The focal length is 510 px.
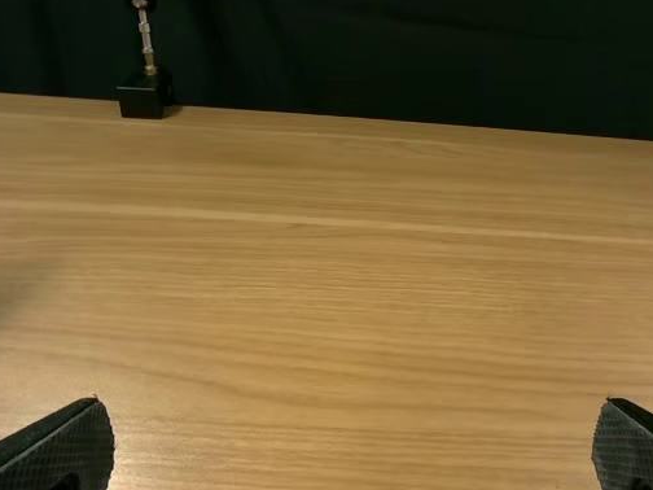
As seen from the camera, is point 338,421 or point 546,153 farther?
point 546,153

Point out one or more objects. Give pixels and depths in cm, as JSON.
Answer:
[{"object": "stand", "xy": [145, 93], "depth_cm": 56.0}]

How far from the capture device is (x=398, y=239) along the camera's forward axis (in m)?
0.40

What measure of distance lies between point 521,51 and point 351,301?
1.542 ft

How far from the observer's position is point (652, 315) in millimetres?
342

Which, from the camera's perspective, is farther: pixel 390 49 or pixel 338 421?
pixel 390 49

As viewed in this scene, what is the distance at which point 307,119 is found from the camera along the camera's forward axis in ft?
1.94

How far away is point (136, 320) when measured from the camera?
0.32 metres

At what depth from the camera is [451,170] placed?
0.51 meters

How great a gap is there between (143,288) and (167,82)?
0.35 metres

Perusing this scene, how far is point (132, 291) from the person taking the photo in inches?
13.38

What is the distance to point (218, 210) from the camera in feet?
1.39

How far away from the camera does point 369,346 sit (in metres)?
0.31

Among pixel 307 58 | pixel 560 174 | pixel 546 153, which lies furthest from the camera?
pixel 307 58

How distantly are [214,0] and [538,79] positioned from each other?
17.08 inches

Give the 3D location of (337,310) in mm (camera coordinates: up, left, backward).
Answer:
(-43, -8, -333)

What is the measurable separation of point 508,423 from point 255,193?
28.2 cm

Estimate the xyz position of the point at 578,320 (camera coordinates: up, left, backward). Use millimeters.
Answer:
(-52, -173, -335)
